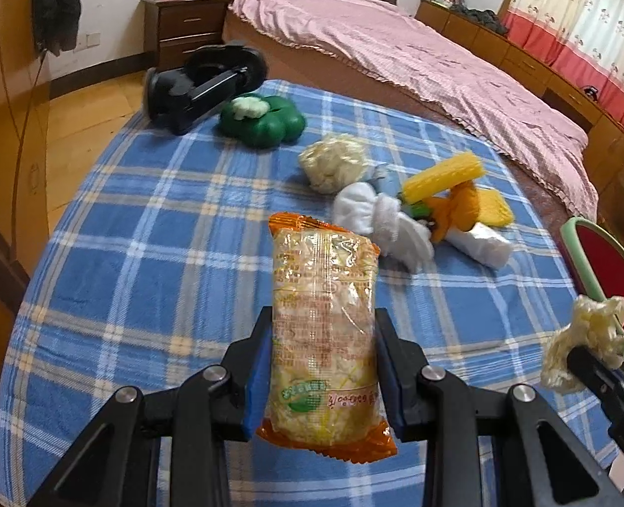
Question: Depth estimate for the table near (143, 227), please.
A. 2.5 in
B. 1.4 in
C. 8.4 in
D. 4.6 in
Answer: C

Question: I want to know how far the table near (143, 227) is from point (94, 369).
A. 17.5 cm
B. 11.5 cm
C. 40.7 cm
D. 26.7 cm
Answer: B

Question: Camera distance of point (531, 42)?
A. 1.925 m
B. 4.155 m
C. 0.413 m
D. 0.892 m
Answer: A

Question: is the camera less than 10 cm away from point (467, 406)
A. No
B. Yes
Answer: B

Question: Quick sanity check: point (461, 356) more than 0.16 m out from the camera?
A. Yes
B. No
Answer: A

